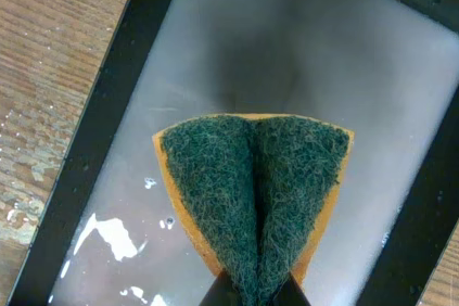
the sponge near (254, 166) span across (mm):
44
